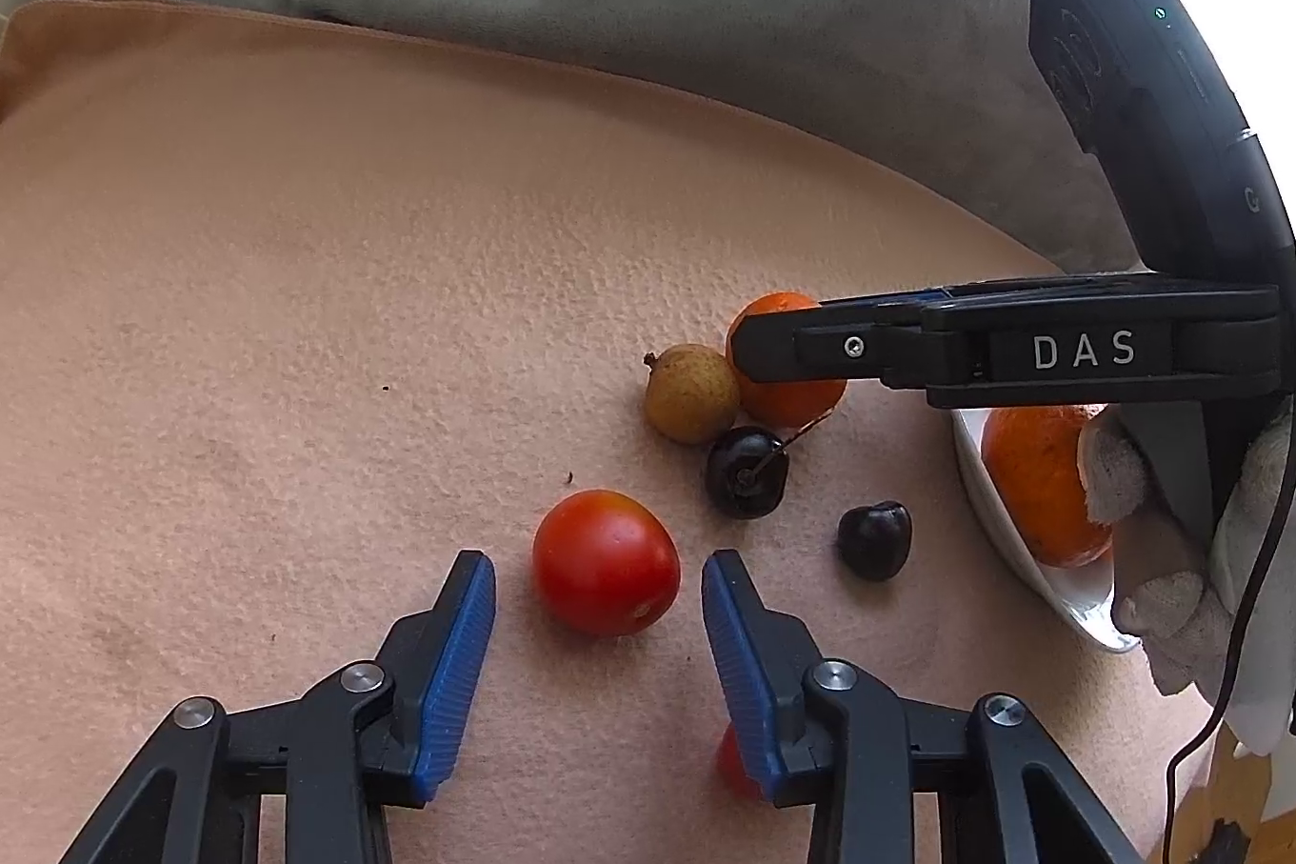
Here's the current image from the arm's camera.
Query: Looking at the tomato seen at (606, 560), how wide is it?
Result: approximately 3.2 centimeters
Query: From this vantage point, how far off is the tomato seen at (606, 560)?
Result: approximately 11.2 centimeters
